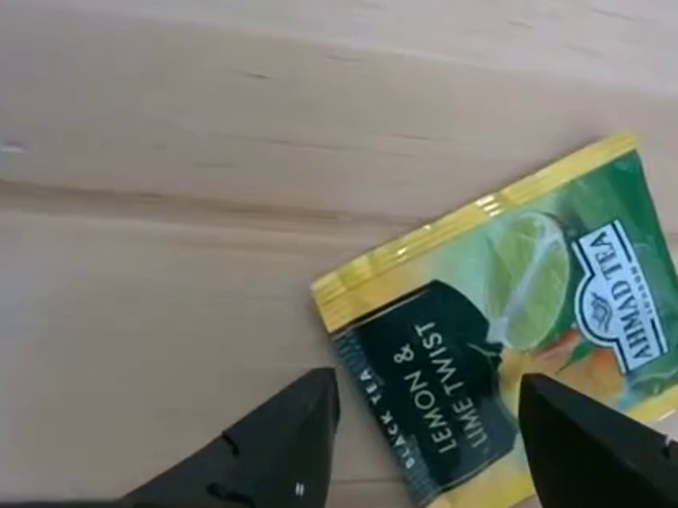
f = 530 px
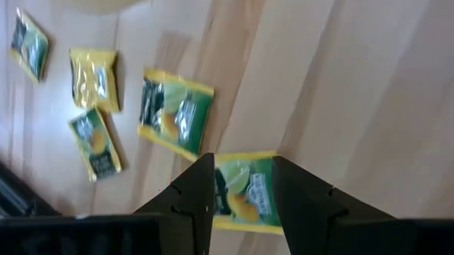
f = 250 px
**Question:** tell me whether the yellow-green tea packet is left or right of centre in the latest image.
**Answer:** left

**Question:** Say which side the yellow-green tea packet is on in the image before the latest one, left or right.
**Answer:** right

